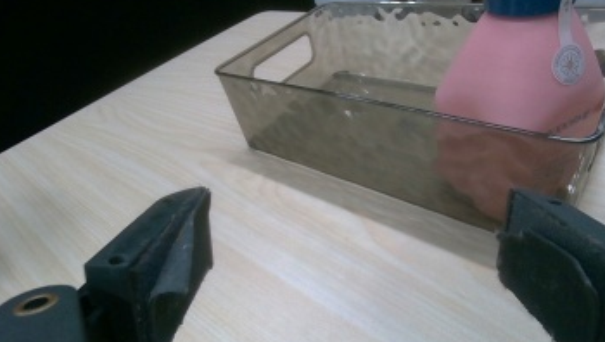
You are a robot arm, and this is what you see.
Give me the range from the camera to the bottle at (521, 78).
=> 16.4 cm
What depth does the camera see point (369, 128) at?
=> 22.5 cm
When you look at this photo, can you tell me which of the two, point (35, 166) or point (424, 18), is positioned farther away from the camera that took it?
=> Point (35, 166)
